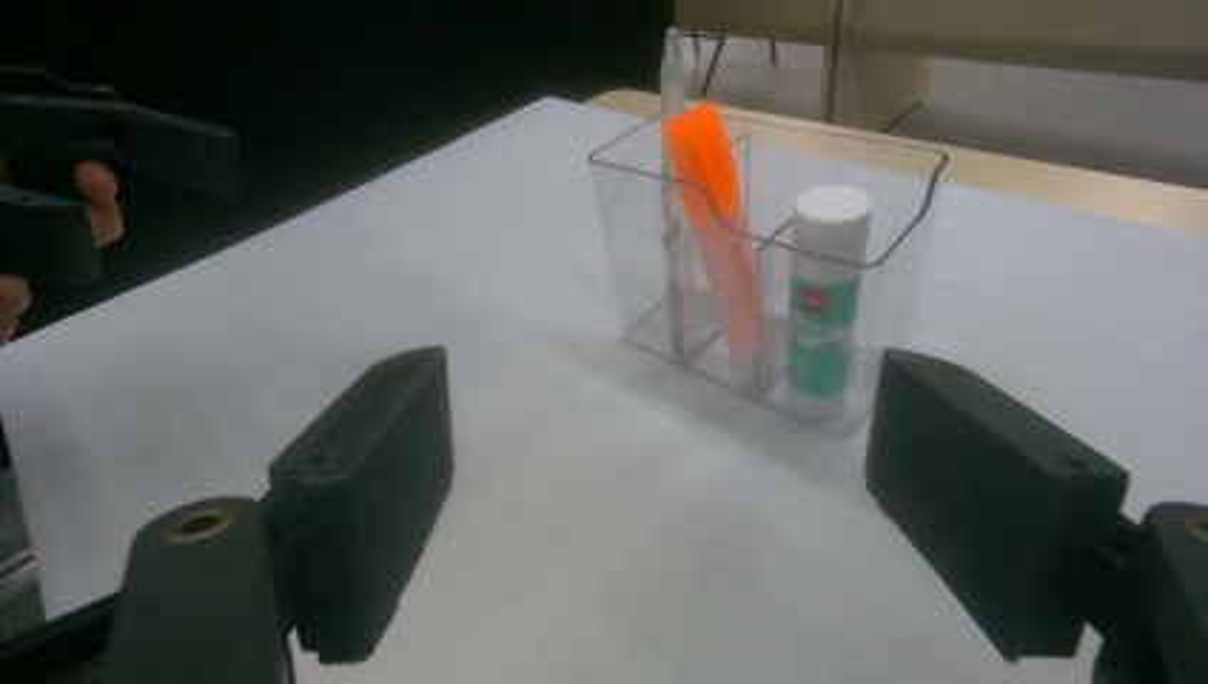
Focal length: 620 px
The Euclidean distance from the orange highlighter located at [693, 132] to the organizer located at [790, 163] measures 0.057 m.
The distance between the camera and the organizer comes out to 0.266 m.
From one end to the other, the orange highlighter is roughly 0.101 m.
